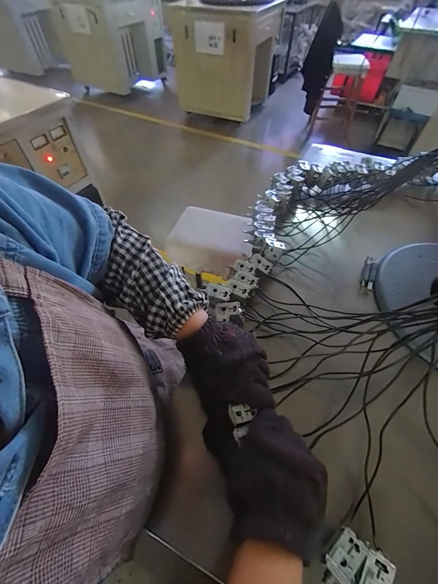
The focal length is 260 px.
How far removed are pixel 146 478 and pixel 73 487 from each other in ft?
0.26

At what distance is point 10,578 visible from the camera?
0.448 feet

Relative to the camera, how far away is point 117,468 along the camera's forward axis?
0.20 meters

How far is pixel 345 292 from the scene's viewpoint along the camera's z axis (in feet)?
1.59

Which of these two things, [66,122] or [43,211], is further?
[66,122]

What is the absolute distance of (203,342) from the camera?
0.31 m

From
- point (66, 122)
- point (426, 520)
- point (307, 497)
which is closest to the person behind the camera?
point (307, 497)

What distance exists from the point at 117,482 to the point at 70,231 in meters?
0.23

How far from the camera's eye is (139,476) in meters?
0.23

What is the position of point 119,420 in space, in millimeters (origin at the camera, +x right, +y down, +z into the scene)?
(-86, 111, 226)

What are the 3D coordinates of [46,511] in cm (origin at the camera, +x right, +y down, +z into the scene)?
(-10.1, 12.9, 15.3)

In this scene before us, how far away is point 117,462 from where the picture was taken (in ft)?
0.68

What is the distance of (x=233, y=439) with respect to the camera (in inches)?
11.39

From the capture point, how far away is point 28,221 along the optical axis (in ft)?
0.71

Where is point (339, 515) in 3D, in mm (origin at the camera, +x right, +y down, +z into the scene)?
(141, 261, 305)

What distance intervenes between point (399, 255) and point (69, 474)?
0.62 metres

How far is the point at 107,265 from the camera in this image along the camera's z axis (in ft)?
1.03

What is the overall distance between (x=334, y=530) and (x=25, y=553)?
0.31 metres

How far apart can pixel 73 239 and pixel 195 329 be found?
163 mm

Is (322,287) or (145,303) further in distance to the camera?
(322,287)

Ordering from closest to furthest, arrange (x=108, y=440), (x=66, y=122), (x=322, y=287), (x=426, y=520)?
(x=108, y=440) < (x=426, y=520) < (x=322, y=287) < (x=66, y=122)

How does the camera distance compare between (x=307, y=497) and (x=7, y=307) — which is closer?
(x=7, y=307)

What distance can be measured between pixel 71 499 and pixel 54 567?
0.03m
